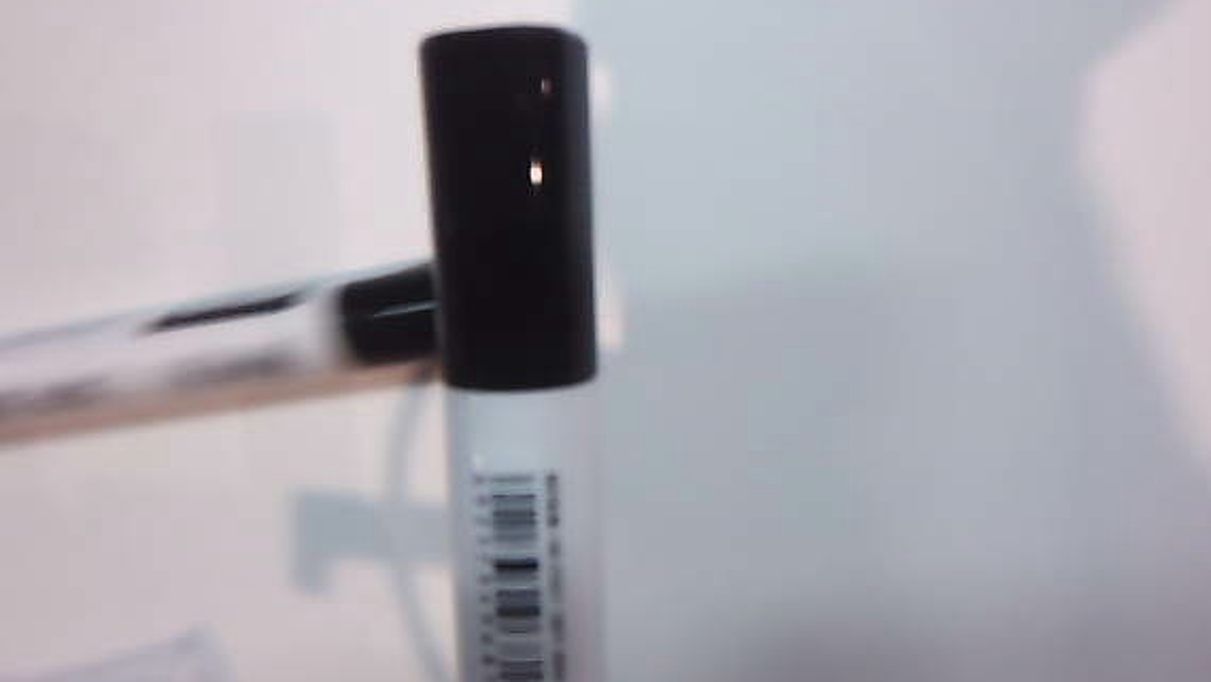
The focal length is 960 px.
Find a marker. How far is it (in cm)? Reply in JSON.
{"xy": [175, 360], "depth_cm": 16.5}
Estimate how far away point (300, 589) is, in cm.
17.1
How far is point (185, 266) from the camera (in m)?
0.16
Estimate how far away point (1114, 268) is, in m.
0.14
